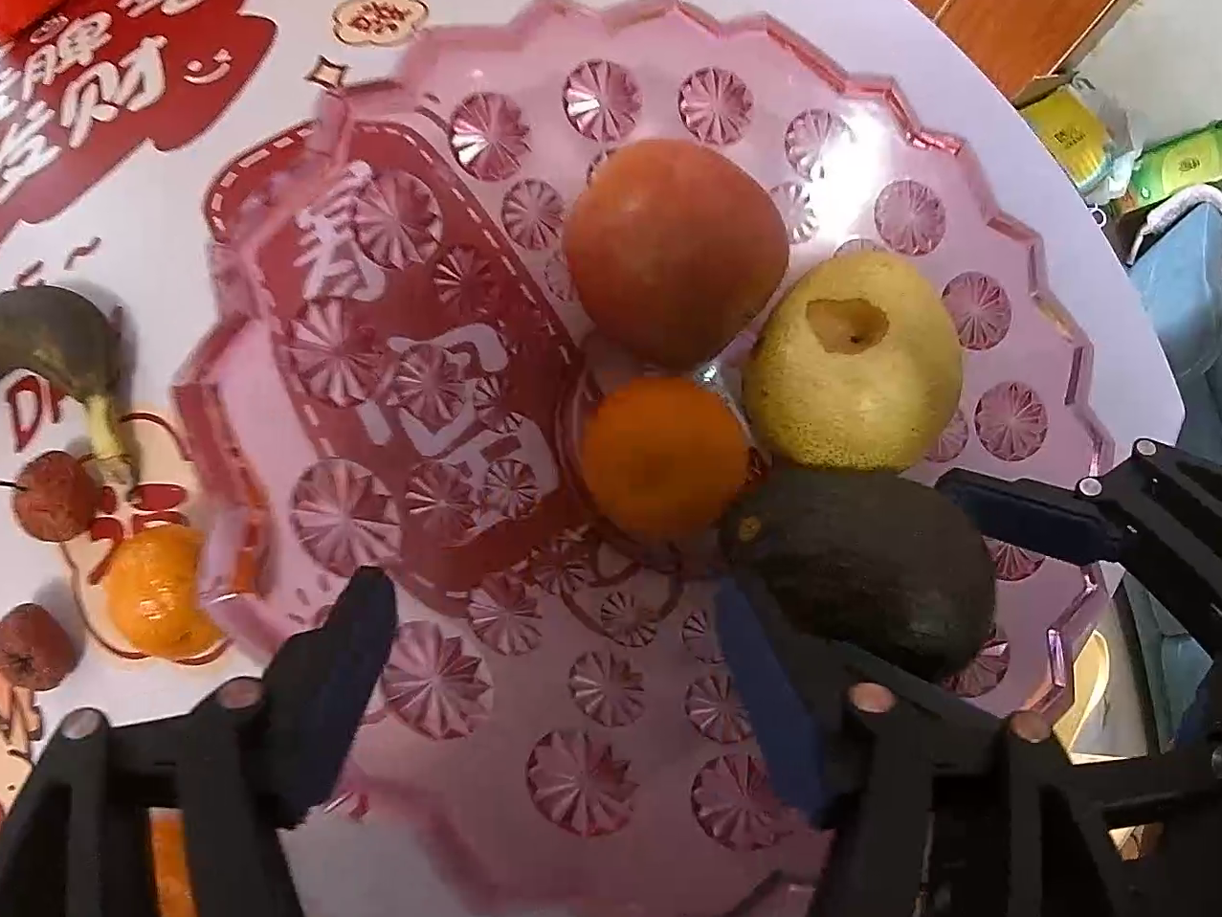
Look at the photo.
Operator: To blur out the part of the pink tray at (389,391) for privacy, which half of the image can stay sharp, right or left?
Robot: right
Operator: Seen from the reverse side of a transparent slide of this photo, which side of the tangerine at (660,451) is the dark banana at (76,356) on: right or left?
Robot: right
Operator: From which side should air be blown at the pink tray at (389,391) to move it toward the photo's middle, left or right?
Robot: left
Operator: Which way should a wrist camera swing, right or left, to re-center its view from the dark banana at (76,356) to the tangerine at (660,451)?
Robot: right
